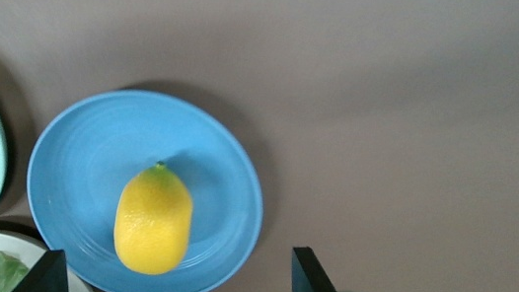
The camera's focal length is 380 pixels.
If the camera had to dodge the blue plate located at column 111, row 135, which way should it dodge, right or left?
right

Suppose the robot wants the blue plate located at column 111, row 135 to leave its view as fast as possible. Should it rotate the camera right or left?
right

